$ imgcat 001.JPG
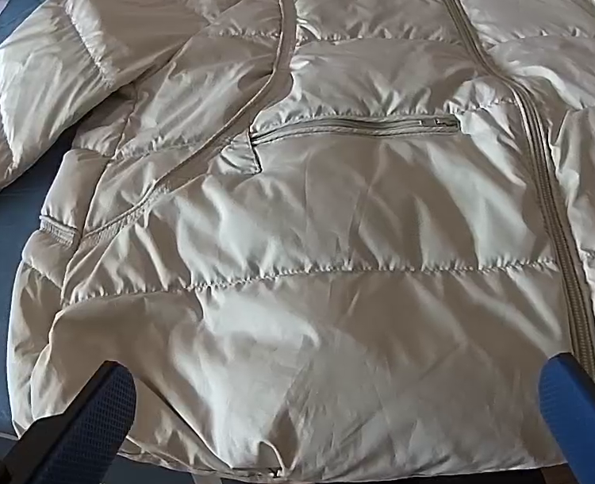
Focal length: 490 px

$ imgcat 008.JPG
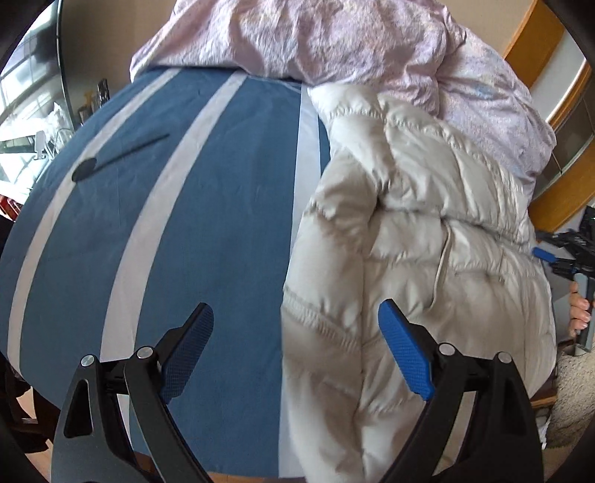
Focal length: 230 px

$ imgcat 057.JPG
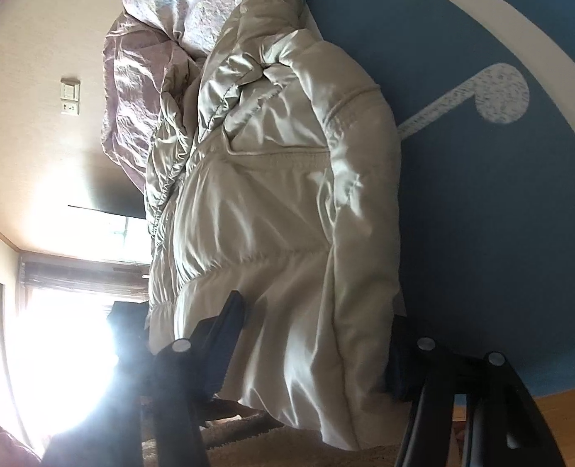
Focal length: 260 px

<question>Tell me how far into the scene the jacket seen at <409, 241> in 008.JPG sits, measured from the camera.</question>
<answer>About 165 millimetres.</answer>
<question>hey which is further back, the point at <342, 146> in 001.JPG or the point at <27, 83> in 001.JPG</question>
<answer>The point at <27, 83> in 001.JPG.</answer>
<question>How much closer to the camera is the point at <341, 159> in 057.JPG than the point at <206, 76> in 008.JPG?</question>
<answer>211 millimetres.</answer>
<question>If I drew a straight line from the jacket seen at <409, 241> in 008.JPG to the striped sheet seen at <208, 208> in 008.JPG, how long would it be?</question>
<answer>About 167 millimetres.</answer>
